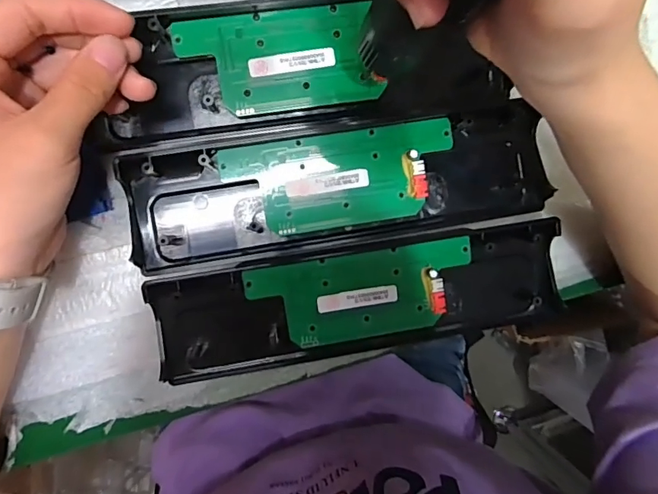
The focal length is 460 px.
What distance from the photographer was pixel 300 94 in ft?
0.878

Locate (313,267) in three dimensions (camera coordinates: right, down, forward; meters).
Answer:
(-0.009, 0.012, 0.276)

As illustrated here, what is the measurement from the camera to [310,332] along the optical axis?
0.921 ft

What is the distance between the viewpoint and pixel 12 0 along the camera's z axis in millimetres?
186

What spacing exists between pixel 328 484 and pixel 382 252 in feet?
0.495

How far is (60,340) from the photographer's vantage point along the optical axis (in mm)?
268

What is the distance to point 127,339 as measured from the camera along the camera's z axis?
0.275 metres

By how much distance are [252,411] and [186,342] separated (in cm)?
15.2

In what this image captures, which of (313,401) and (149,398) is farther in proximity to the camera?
(313,401)

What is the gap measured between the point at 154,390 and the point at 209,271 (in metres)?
0.085

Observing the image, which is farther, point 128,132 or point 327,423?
point 327,423

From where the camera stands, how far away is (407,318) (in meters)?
0.288

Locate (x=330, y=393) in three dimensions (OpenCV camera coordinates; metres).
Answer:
(0.001, 0.126, 0.395)

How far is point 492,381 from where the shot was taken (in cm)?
120.0

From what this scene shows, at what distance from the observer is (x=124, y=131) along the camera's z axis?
0.263 metres

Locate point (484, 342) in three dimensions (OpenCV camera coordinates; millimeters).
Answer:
(401, 245, 1188)

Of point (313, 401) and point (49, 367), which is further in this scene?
point (313, 401)

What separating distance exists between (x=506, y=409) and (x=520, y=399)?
4.8cm

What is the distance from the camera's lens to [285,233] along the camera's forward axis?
0.272 metres

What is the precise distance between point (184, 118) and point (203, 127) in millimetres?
12

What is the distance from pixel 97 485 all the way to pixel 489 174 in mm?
779
